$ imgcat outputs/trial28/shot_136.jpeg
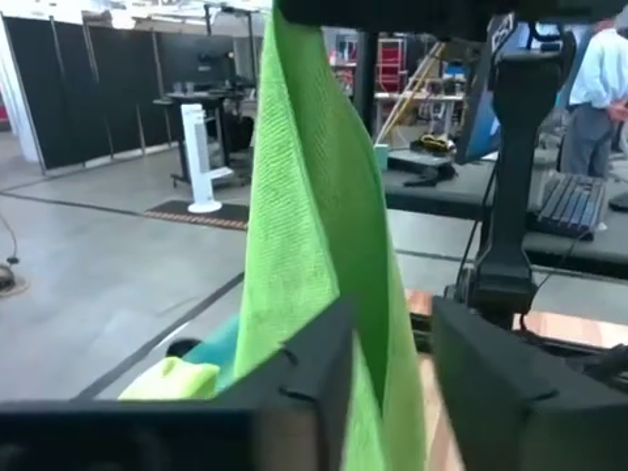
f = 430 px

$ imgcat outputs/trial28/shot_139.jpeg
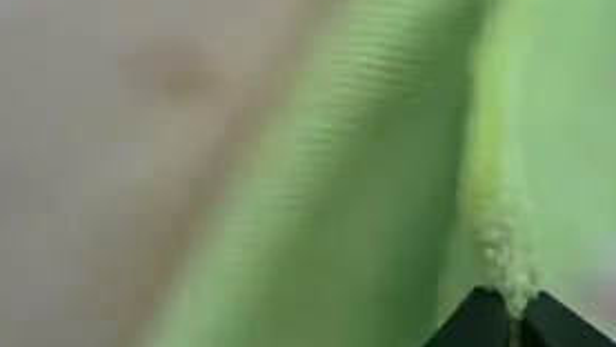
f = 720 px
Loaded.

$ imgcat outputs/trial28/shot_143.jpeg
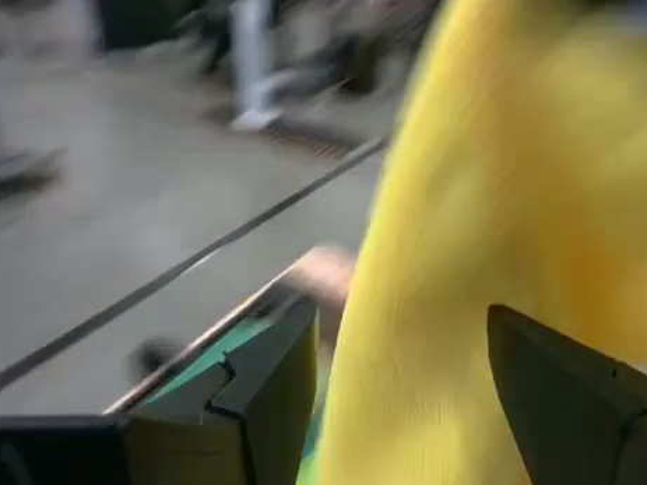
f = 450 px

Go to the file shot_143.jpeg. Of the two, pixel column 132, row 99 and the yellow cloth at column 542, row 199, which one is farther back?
Pixel column 132, row 99.
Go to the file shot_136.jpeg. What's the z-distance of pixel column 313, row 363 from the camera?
Approximately 0.069 meters.
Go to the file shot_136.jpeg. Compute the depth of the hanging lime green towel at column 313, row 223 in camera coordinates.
Approximately 0.141 meters.
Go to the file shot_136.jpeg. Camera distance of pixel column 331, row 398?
Approximately 0.069 meters.
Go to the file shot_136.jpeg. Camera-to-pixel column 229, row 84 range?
Approximately 4.594 meters.
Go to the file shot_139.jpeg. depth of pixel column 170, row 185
Approximately 0.125 meters.
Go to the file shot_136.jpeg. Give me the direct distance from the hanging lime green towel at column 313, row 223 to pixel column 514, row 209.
Approximately 0.434 meters.
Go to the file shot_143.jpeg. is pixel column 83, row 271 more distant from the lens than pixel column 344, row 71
No.
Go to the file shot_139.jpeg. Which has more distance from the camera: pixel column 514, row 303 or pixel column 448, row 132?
Pixel column 448, row 132.
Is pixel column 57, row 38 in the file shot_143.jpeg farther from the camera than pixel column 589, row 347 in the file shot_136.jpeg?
Yes.
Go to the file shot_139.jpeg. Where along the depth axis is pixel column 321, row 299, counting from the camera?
Approximately 0.156 meters.
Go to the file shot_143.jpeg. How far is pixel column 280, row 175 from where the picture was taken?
Approximately 2.933 meters.
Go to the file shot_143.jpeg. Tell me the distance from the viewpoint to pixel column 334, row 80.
Approximately 4.192 meters.
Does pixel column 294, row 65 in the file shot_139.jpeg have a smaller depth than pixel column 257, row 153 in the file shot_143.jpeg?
Yes.
